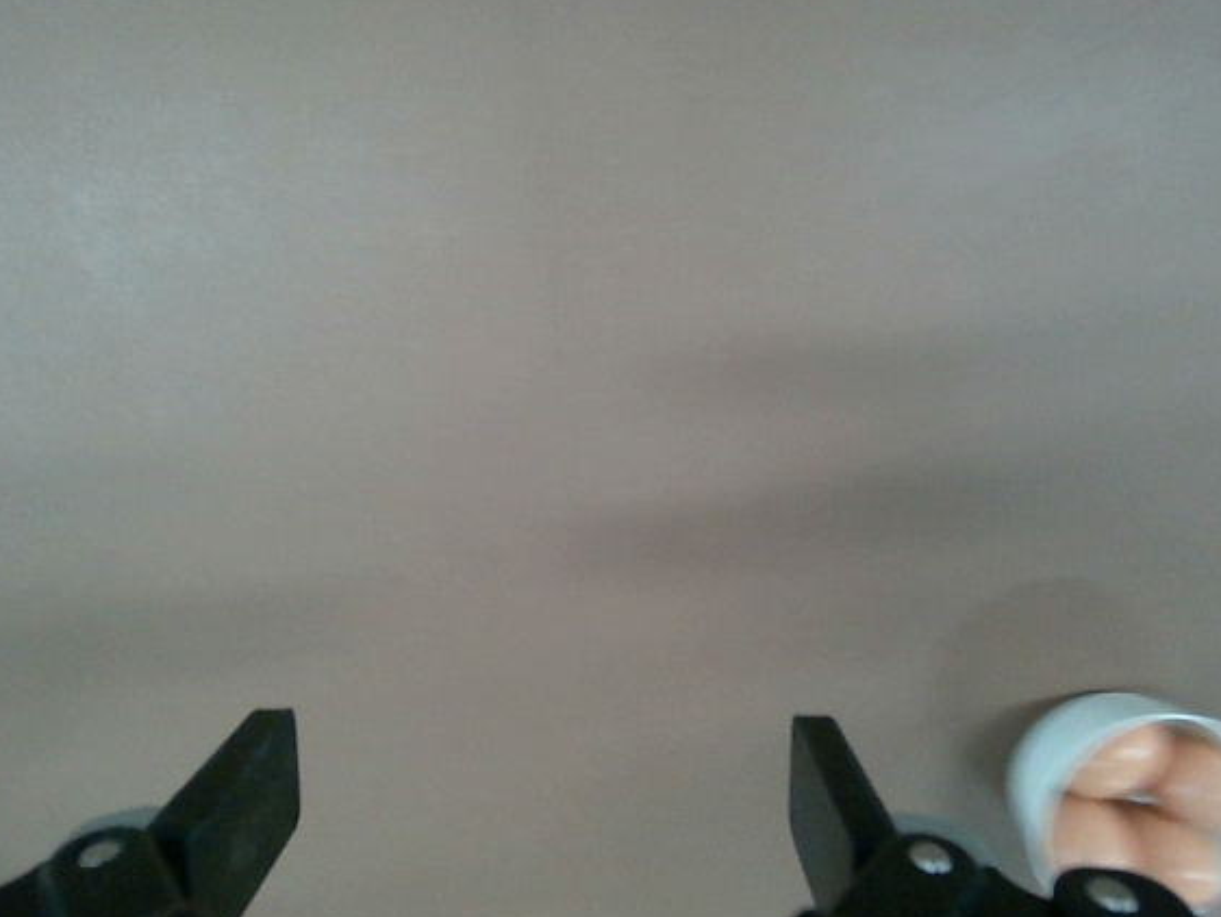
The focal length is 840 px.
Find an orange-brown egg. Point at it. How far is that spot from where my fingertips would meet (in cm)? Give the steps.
Where the fingertips would meet: at (551, 733), depth ~ 16.4 cm
Orange-brown egg: at (1130, 761), depth ~ 41.6 cm
Ahead = object depth - fingertip depth = 41.6 - 16.4 = 25.2 cm
Right of the fingertips ~ 27.2 cm
Down from the fingertips ~ 10.7 cm
Straight-line distance = sqrt(ahead**2 + right**2 + down**2) = sqrt(25.2**2 + 27.2**2 + 10.7**2) = 38.6 cm
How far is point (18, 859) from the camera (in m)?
0.429
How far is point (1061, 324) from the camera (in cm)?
40.9
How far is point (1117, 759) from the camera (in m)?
0.415
